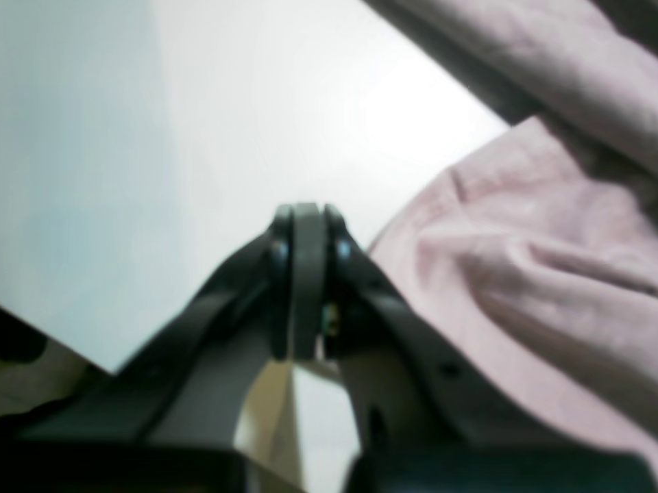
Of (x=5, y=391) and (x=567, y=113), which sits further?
(x=5, y=391)

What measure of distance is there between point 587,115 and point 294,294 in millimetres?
143

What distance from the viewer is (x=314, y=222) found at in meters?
0.101

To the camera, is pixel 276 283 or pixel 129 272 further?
pixel 129 272

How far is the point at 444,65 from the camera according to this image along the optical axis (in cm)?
16.4

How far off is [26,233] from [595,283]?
24.1cm

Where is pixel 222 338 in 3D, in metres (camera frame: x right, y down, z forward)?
(-0.021, 0.018, 0.070)

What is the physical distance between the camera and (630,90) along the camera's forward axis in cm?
15.6

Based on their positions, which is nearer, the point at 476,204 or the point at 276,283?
the point at 276,283

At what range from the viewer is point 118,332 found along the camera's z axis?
0.153 metres

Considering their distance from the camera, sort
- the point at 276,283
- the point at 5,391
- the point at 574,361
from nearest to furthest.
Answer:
the point at 276,283 < the point at 574,361 < the point at 5,391

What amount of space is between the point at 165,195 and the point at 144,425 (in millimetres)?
130

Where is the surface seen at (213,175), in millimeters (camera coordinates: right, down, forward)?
(-51, -31, 161)

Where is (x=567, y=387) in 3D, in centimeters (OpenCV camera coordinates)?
(9.0, 5.4, 14.8)

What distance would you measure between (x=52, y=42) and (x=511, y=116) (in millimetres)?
215

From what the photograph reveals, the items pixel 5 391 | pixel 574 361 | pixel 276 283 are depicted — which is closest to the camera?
pixel 276 283

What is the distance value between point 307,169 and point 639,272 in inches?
5.33

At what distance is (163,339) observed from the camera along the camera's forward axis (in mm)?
65

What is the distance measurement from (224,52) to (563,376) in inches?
7.72

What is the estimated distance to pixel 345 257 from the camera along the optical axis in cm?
9.3

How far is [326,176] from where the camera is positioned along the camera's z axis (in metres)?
0.159

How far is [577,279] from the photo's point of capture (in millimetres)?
150

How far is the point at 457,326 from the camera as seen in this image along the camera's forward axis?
0.496 ft
